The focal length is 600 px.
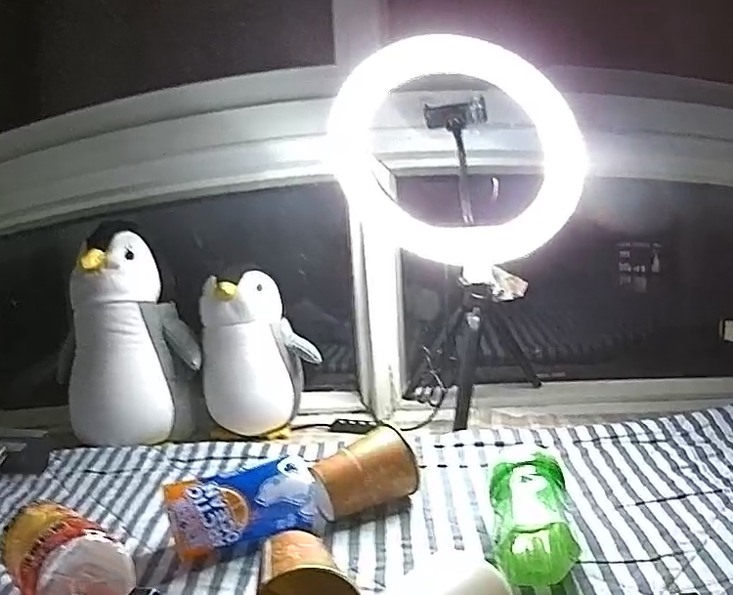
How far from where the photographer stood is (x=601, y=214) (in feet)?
2.589

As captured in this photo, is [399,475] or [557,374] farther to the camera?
[557,374]

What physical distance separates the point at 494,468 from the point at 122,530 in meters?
0.355

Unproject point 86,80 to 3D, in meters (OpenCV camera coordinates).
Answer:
(-0.407, -0.336, 0.781)

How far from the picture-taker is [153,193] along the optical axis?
79.0 cm

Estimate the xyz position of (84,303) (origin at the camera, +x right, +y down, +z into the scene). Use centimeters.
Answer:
(-36.4, -0.7, 72.3)

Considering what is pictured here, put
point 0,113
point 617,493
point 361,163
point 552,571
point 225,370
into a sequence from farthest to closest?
point 0,113, point 225,370, point 361,163, point 617,493, point 552,571

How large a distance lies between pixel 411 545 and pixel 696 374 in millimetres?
591

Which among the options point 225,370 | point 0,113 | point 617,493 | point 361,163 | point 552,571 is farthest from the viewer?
point 0,113

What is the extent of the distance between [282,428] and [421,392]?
199 millimetres

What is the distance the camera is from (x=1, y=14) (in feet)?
2.526

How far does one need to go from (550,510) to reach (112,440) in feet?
1.842

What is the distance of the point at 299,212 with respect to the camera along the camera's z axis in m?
0.817

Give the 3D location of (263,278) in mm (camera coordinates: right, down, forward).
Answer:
(-127, -25, 742)

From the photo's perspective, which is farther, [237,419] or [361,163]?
[237,419]

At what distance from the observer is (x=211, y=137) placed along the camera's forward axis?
2.471 feet

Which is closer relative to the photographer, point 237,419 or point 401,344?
point 237,419

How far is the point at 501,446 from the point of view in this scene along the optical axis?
63.7 cm

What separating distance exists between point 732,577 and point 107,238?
2.516ft

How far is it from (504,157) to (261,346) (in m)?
0.374

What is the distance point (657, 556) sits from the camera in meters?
0.405

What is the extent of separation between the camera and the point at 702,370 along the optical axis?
0.816m

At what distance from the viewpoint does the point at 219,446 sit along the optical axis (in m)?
0.684
